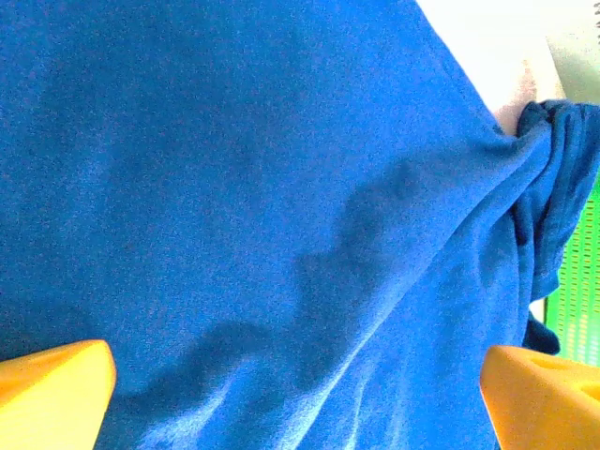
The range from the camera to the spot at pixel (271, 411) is 12.6 centimeters.
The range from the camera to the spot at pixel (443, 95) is 21.6 centimeters.
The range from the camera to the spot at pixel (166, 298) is 11.0 centimeters.
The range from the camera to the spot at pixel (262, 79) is 13.0 centimeters.
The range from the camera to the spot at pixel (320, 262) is 15.0 centimeters.
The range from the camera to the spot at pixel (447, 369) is 22.9 centimeters.
